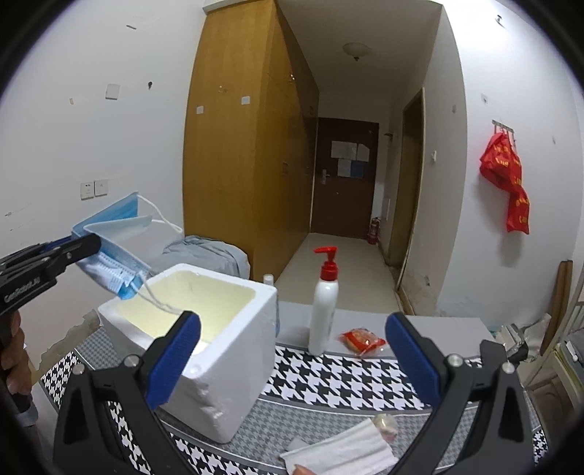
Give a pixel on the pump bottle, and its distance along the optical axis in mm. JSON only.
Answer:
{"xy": [323, 303], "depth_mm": 340}

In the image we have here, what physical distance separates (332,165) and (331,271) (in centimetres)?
355.4

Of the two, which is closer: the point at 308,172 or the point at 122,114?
the point at 122,114

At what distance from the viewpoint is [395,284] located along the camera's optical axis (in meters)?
2.252

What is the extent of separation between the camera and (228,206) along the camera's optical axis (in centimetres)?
143.9

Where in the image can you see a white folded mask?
(343, 451)

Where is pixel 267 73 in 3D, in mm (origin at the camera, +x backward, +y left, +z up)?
(-1164, 171, 1176)

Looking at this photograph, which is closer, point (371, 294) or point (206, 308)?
point (206, 308)

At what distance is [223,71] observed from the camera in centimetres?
113.1

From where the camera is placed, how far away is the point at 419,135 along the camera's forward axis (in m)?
2.051

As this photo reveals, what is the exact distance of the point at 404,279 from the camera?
75.80 inches

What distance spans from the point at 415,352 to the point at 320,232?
12.840 ft

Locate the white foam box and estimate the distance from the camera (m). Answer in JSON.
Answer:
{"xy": [226, 347], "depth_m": 0.180}

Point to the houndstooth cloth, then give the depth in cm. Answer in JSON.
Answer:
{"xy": [329, 384], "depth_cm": 31.2}

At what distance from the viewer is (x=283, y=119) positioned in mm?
1667

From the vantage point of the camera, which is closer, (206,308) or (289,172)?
(206,308)

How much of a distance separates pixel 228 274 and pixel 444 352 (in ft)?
3.910

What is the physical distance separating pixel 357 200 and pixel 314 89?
1956mm

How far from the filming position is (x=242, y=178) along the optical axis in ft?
4.443

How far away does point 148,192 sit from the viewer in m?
1.147

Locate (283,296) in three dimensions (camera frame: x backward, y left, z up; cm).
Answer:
(-196.1, 8.6, -42.3)
